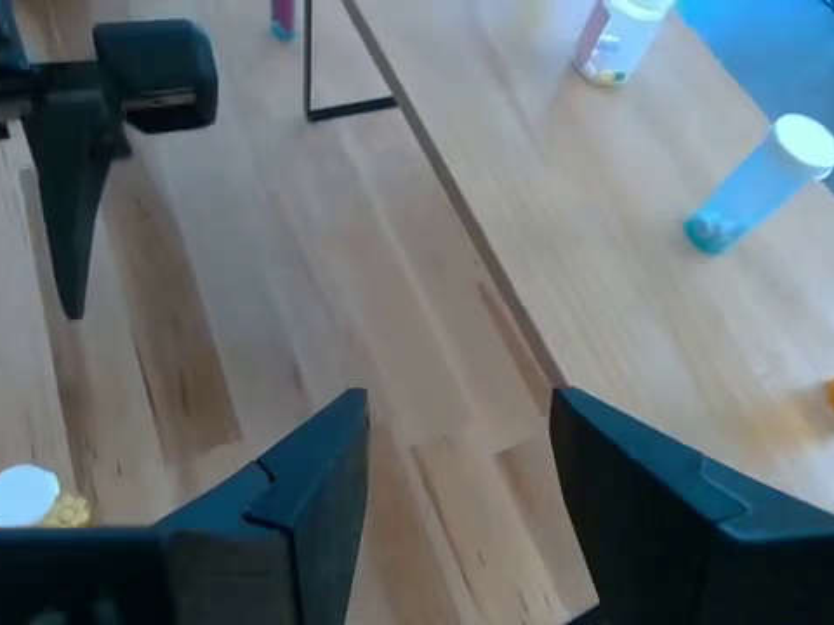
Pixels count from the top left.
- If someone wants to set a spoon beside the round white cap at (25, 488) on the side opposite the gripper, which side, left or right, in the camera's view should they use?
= left
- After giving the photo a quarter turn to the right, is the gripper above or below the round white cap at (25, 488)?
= below
